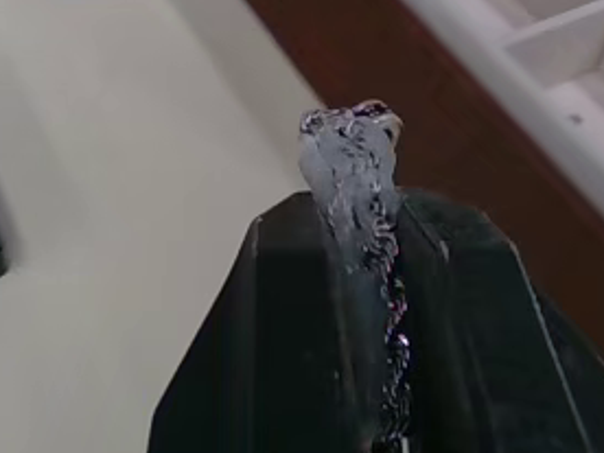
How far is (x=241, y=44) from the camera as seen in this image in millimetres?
256

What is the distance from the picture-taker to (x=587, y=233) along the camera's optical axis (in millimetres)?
156

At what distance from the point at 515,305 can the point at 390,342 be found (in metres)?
0.014

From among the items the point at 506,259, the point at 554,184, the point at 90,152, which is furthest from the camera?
the point at 90,152

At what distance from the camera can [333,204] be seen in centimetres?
8.8

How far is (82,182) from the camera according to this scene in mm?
223

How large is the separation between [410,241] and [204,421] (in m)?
0.028

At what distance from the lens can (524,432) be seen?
6.3 cm

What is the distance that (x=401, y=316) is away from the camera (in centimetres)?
8.2

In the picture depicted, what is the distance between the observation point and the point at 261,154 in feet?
0.759

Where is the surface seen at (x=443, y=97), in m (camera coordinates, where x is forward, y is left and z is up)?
(0.180, -0.030, 0.027)

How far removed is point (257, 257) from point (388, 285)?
14mm

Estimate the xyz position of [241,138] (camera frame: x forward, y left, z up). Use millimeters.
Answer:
(234, 16, 24)

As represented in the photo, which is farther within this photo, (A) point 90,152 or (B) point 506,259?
(A) point 90,152

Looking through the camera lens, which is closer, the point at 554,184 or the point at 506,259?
the point at 506,259

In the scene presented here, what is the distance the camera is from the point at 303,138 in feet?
0.315
